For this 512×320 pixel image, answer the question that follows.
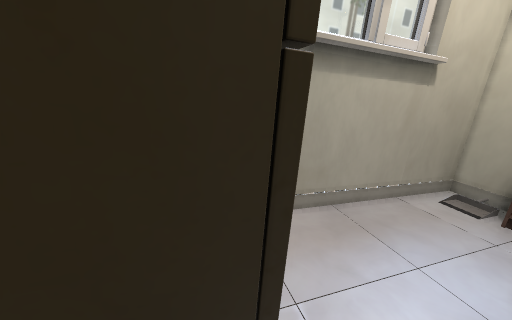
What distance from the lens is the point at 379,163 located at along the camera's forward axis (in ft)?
4.95

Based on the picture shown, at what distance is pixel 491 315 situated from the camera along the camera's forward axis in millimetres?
741

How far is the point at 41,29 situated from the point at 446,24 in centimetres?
196.7

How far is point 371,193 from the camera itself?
61.14 inches

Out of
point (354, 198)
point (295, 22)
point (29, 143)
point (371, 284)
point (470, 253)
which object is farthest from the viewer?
point (354, 198)

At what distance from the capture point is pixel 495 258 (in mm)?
1037

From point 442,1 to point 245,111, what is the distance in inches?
77.50

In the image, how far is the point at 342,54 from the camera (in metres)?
1.17

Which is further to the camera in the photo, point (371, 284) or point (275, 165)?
point (371, 284)

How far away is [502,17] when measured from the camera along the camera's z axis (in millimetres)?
1500

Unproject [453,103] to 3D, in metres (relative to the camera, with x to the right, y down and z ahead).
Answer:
(1.446, -0.414, 1.586)

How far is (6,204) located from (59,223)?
19 millimetres

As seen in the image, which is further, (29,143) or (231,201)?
(231,201)

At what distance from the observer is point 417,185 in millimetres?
1705

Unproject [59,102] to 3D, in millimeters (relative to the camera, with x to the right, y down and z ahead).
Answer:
(-74, -22, 82)

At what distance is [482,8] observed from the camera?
1414mm

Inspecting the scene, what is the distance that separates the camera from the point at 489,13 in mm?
1448

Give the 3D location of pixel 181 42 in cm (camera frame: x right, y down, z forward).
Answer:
(-3.1, -4.9, 9.0)

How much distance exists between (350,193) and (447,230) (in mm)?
543

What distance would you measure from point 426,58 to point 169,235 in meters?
1.72

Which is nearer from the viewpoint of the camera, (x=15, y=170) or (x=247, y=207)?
(x=15, y=170)

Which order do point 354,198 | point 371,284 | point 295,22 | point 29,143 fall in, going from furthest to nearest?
point 354,198
point 371,284
point 295,22
point 29,143

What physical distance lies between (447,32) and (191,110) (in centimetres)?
194.7
